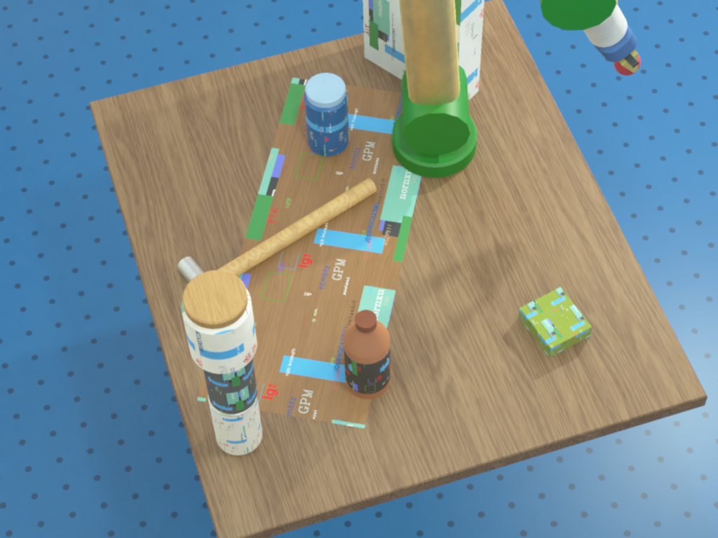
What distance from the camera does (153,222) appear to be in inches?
96.43

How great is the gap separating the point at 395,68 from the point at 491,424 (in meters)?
0.672

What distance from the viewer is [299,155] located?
2518mm

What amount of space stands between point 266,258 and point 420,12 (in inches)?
17.70

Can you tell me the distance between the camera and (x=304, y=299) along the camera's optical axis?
236.2 cm

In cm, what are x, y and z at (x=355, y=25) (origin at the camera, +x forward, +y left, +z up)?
(353.6, 0.7, 54.9)

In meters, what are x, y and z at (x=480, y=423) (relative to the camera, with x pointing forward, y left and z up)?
(2.237, -0.173, -0.220)

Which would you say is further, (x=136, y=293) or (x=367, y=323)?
(x=136, y=293)

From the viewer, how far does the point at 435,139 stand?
242.1cm

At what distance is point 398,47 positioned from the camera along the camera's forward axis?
2.544 metres

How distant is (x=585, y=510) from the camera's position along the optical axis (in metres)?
2.851

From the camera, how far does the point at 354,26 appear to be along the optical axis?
139.11 inches

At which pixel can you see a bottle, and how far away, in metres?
(367, 356), 2.166 metres

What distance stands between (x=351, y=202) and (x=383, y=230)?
2.64 inches

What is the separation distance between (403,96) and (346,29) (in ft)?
3.690

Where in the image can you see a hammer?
(287, 233)

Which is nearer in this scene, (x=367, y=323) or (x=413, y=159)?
(x=367, y=323)

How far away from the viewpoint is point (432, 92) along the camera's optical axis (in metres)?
2.355

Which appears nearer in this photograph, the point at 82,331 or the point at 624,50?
the point at 624,50
